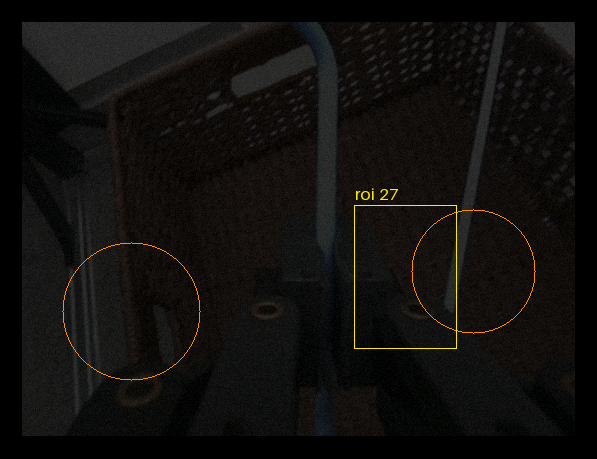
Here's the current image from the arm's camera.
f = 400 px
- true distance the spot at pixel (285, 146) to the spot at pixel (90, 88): 1312 millimeters
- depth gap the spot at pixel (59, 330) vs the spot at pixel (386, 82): 681 millimeters
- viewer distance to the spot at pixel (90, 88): 1360 millimeters
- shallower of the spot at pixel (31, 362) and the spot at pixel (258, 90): the spot at pixel (258, 90)
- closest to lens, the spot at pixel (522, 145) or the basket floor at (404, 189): the spot at pixel (522, 145)
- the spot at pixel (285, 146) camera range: 359 millimeters
